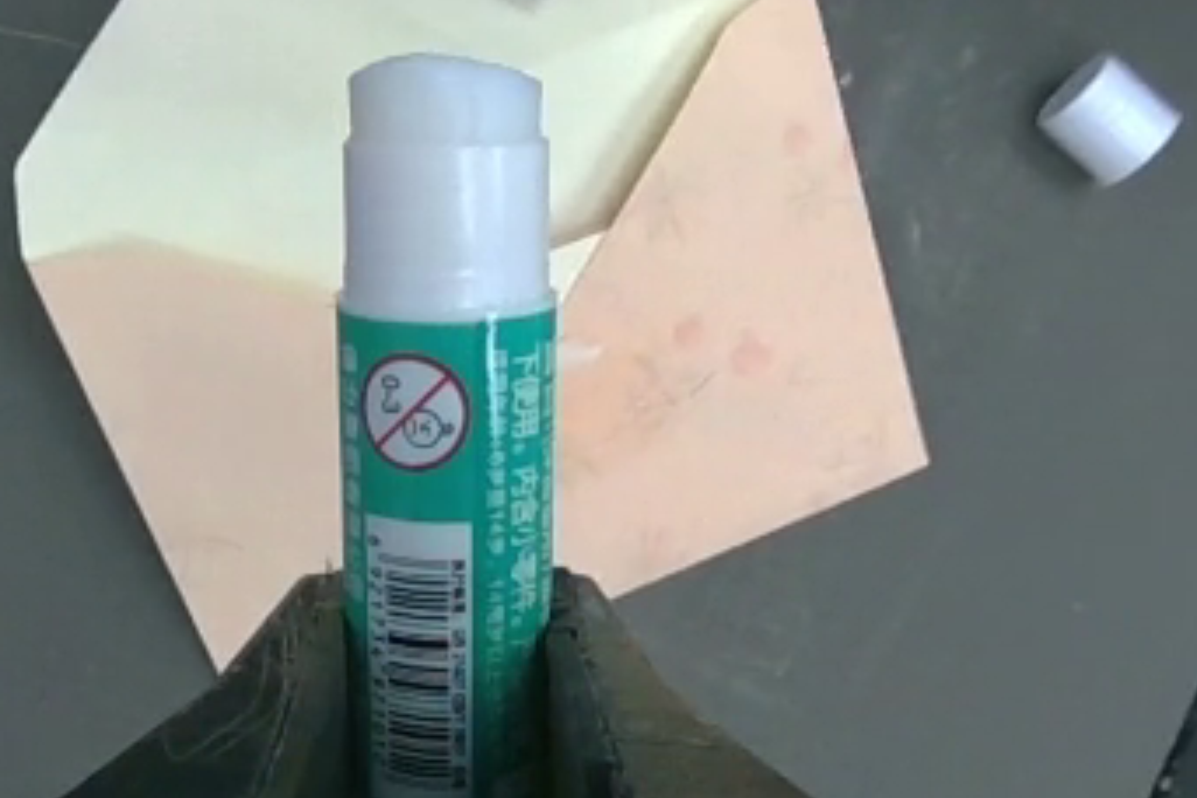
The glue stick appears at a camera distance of 0.114 meters.
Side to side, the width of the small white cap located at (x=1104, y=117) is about 0.024 meters.
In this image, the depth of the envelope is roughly 0.277 meters.
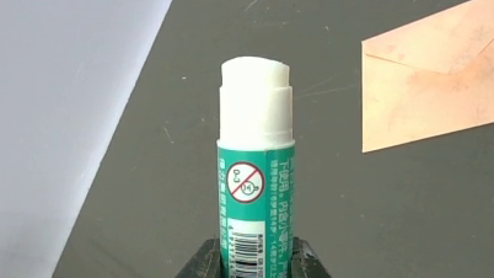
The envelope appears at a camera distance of 0.352 meters.
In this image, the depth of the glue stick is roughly 0.113 meters.
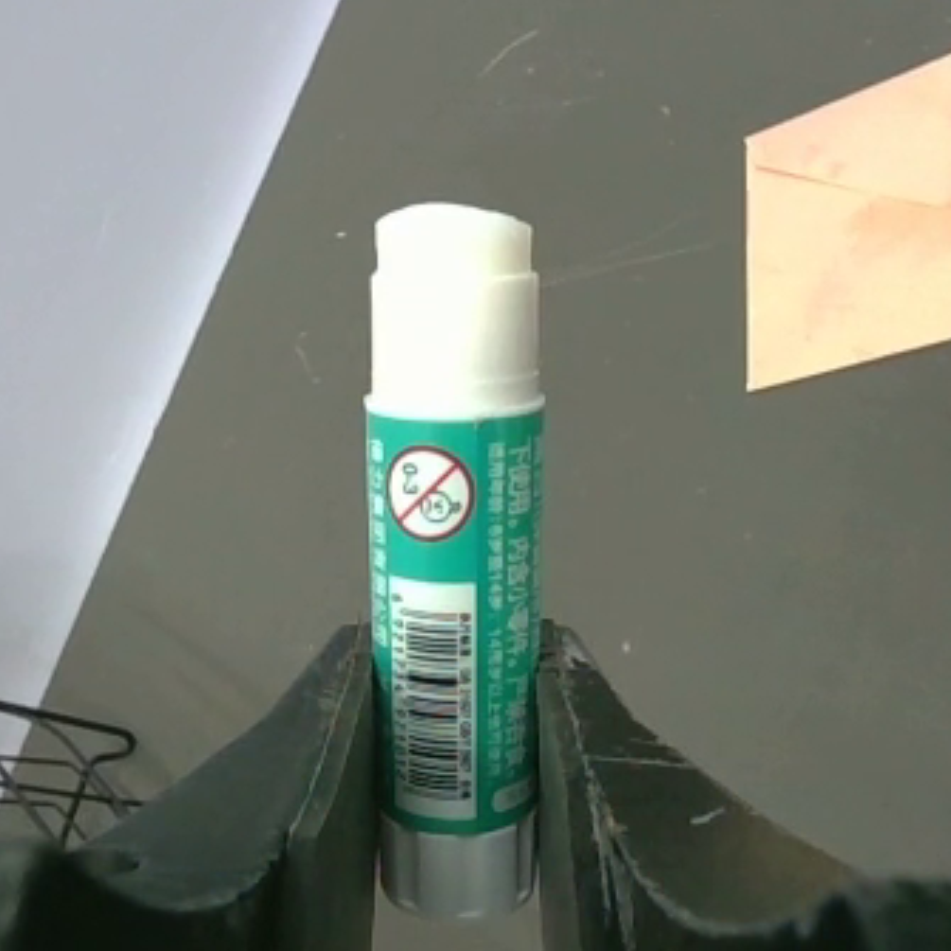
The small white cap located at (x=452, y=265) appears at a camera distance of 0.111 meters.
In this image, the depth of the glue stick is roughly 0.114 meters.
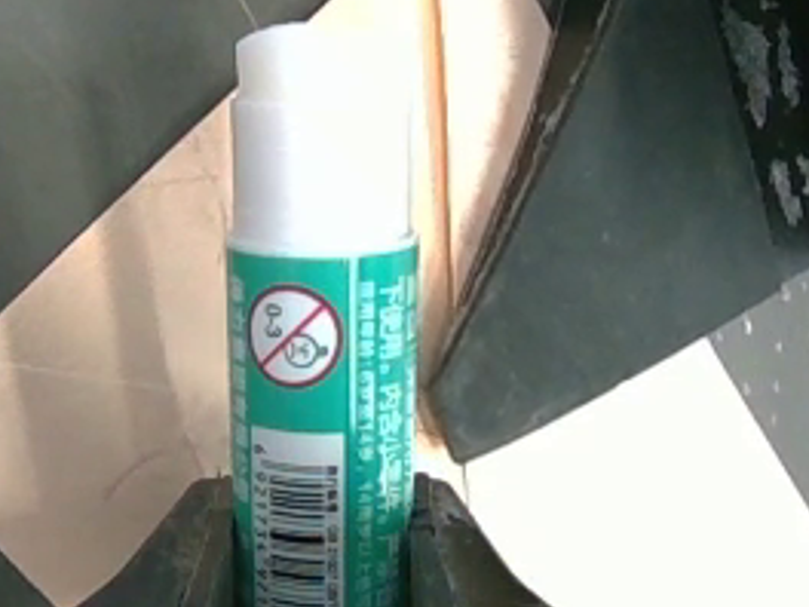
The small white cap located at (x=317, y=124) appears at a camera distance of 0.112 meters.
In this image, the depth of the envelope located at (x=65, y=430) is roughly 0.141 meters.
